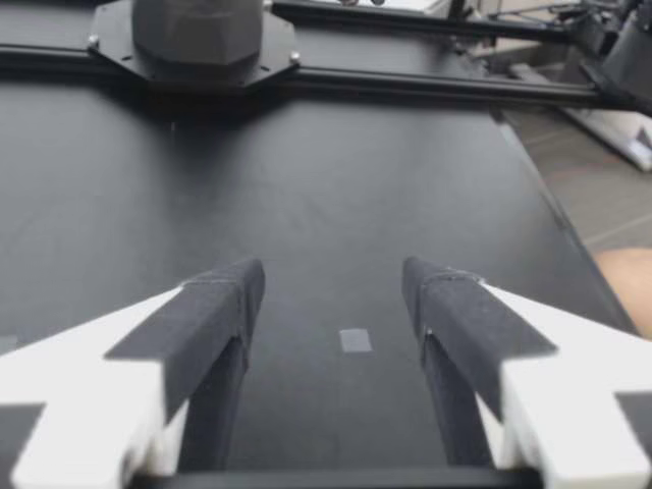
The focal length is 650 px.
- What is the depth value of the spot at (112, 85)? Answer in millimetres. Digits only.
= 610
- Depth estimate for the spot at (79, 165), please. Answer in millimetres. Digits only.
= 513
- Roughly how far is the spot at (266, 51) from the spot at (360, 274) in the actual scene? Answer in millimetres. Digits only.
= 291
- Compare the depth of the spot at (343, 376) and the spot at (243, 177). Which is farther?
= spot at (243, 177)
- Give the depth of the spot at (360, 274) relative to the camera. Answer in millimetres. Digits only.
= 469
